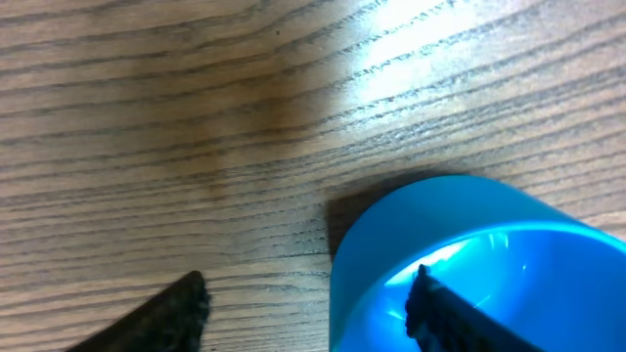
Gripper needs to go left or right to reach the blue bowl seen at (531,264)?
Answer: right
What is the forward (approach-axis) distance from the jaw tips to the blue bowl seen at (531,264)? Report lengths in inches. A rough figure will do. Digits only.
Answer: 1
